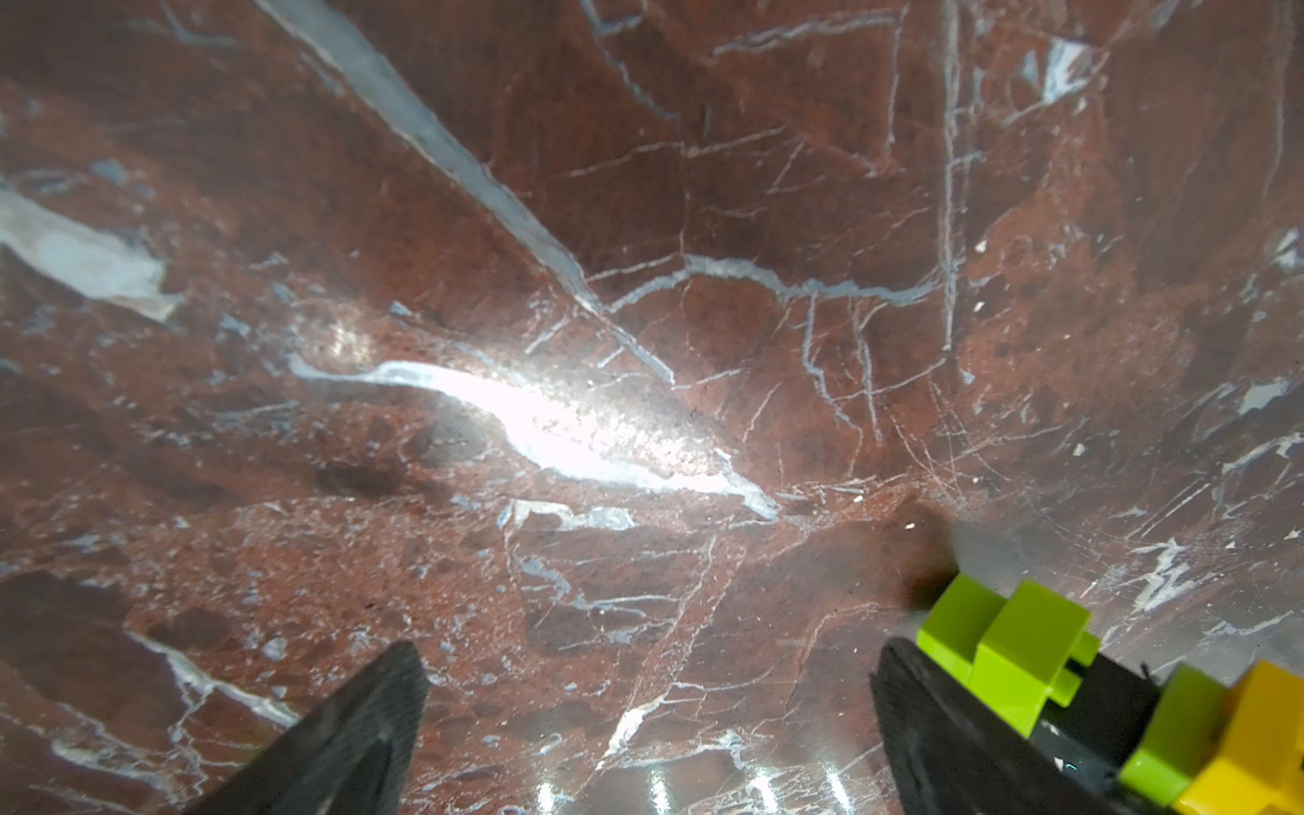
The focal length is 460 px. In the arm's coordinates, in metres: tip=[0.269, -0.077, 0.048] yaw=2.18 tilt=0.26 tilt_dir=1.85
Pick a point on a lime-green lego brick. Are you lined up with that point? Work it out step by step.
Lime-green lego brick: pixel (1165, 762)
Spot straight below the gripper: (615, 522)
Offset right in the picture ≈ 0.141 m
Offset up in the picture ≈ -0.055 m
Picture right, in the arm's axes = (cos(yaw), sin(yaw)) = (cos(2.18), sin(2.18)) = (-0.572, 0.820)
Picture up, in the arm's axes = (-sin(yaw), cos(yaw)) = (-0.820, -0.572)
Move = offset right × picture right + offset up × picture up = 0.141 × (-0.572, 0.820) + (-0.055) × (-0.820, -0.572) = (-0.036, 0.147) m
Goal = tip + move = (0.269, -0.077) + (-0.036, 0.147) = (0.233, 0.070) m
Length of the move = √((-0.036)² + 0.147²) = 0.151 m
Lined up (within 0.02 m)? 0.151 ≥ 0.02, so no
